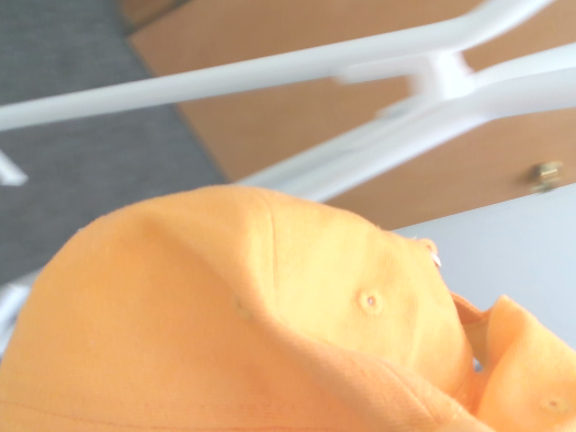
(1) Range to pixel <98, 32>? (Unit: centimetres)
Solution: 176.3 cm
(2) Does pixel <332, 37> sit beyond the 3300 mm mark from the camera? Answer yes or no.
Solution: no
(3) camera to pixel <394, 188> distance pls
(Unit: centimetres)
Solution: 205.1 cm
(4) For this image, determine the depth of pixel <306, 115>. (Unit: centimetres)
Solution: 185.2 cm
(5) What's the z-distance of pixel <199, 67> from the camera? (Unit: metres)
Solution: 1.797 m
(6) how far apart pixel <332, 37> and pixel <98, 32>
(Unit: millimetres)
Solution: 636 mm
